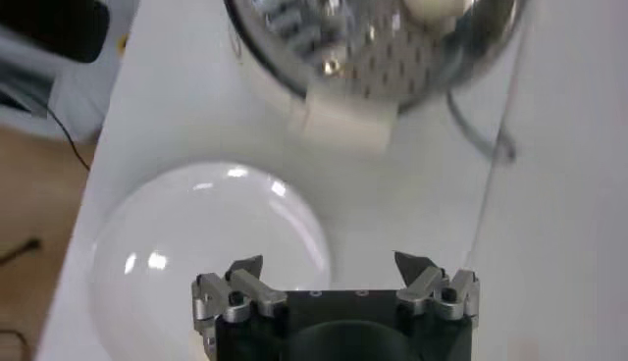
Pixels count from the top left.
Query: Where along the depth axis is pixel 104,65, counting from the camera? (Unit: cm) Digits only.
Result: 84.9
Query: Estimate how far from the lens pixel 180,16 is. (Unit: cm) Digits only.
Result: 43.2
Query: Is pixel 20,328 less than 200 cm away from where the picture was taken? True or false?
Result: True.
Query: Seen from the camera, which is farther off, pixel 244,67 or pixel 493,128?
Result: pixel 493,128
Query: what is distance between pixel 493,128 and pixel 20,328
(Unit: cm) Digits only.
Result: 143.6
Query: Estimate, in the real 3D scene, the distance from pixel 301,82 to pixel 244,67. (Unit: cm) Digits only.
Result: 19.8
